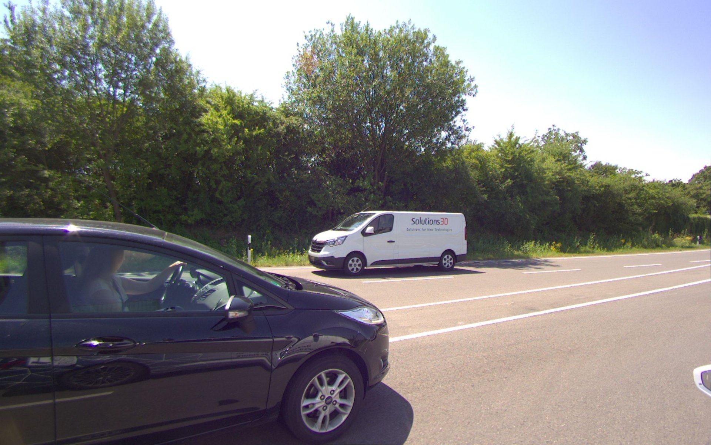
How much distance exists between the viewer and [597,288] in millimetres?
8938

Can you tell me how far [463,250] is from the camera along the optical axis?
12775mm

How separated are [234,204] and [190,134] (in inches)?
146

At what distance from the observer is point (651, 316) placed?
6216 millimetres

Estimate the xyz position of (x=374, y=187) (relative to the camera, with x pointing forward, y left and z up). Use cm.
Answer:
(2063, -95, 203)

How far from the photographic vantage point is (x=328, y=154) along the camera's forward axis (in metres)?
21.8

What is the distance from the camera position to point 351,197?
20.3 m

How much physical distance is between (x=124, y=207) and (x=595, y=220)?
3471cm

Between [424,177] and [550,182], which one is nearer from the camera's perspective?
[424,177]

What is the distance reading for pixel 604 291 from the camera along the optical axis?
839cm

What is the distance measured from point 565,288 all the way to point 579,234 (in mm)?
22887

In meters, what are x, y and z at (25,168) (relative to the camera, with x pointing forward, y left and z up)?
(16.08, 14.67, 2.39)

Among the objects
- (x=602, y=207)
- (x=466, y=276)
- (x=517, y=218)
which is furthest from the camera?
(x=602, y=207)

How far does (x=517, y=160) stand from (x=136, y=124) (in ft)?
75.6

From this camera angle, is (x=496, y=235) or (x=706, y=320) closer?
(x=706, y=320)

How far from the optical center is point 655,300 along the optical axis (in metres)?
7.58

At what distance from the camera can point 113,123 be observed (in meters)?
15.2

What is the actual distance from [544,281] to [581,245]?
1842 centimetres

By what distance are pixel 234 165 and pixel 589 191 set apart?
93.5ft

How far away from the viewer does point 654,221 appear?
3935 centimetres

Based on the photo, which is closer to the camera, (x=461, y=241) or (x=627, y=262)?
(x=461, y=241)

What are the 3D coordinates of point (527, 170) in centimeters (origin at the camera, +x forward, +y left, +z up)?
(2480, -1153, 357)

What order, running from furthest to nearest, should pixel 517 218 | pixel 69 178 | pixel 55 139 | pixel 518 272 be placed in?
1. pixel 517 218
2. pixel 55 139
3. pixel 69 178
4. pixel 518 272
